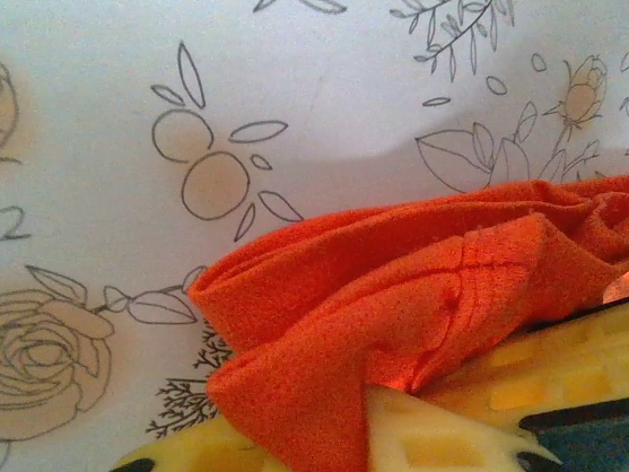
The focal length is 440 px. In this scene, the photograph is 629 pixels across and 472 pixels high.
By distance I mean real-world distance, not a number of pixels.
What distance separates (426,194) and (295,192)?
1.31 inches

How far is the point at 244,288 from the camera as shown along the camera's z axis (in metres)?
0.075

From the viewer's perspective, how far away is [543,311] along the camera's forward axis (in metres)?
0.101

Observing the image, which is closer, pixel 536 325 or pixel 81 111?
pixel 81 111

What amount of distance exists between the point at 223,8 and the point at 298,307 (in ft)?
0.171

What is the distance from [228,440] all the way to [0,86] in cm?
6.3

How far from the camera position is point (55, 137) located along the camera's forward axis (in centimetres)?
6.7

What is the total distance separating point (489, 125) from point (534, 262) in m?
0.037

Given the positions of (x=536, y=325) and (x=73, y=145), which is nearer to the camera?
(x=73, y=145)

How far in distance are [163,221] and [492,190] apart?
0.076 metres

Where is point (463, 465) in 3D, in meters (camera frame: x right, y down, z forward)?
(0.023, 0.036, 0.066)

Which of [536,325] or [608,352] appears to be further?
[536,325]

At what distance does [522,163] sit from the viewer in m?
0.114

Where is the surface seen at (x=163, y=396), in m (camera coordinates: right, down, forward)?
(-0.028, 0.030, 0.082)

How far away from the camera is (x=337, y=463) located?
6.7 centimetres

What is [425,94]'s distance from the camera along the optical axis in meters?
0.095

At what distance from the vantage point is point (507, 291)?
8.6cm

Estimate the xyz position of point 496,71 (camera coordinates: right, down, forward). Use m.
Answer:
(0.043, -0.039, 0.104)

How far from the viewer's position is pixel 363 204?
94 mm

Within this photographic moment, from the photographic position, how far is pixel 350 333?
71mm

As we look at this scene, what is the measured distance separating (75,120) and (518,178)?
4.01 inches
